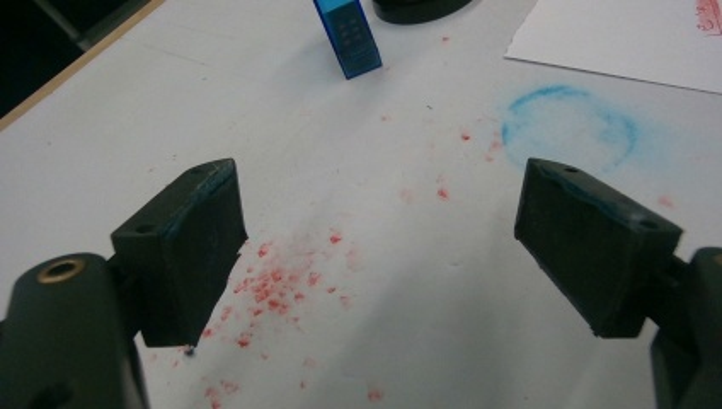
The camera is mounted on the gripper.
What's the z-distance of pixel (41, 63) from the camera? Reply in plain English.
Pixel (41, 63) is at a depth of 124.8 cm.
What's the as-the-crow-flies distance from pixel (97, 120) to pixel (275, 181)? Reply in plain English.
Pixel (97, 120) and pixel (275, 181) are 18.5 cm apart.
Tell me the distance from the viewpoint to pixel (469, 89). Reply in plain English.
Looking through the camera, pixel (469, 89) is about 17.0 cm away.
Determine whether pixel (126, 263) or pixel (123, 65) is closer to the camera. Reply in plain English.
Between pixel (123, 65) and pixel (126, 263), the nearer to the camera turns out to be pixel (126, 263).
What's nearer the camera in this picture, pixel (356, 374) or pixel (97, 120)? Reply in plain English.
Measured from the camera, the closer of pixel (356, 374) and pixel (97, 120) is pixel (356, 374).
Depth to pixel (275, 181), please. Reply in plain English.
From the lens, pixel (275, 181) is about 17.6 cm away.
